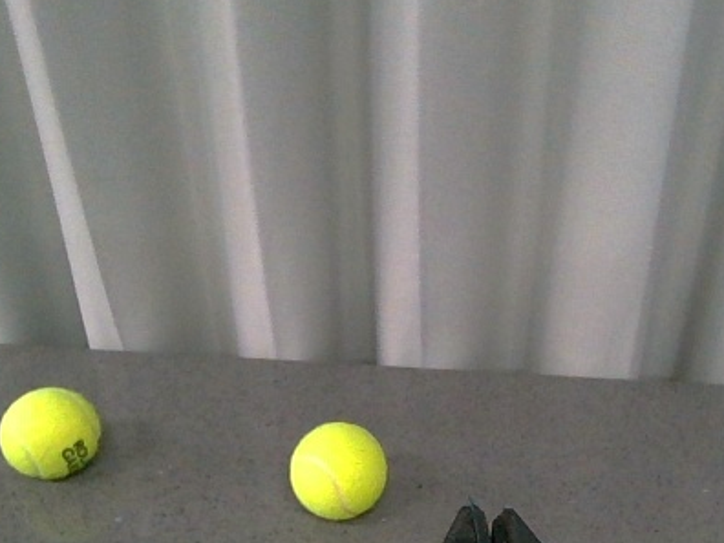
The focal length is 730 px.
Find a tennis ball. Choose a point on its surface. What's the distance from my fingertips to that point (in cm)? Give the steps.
Where the fingertips would meet: at (469, 529), depth ≈ 10.0 cm
Tennis ball: at (335, 465), depth ≈ 49.7 cm
Ahead = object depth - fingertip depth = 49.7 - 10.0 = 39.7 cm
Right of the fingertips ≈ -6.0 cm
Down from the fingertips ≈ 4.5 cm
Straight-line distance = √(ahead² + right² + down²) = √(39.7² + (-6.0)² + 4.5²) = 40.4 cm
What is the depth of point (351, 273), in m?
0.702
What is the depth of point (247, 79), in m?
0.573
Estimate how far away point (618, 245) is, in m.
0.636
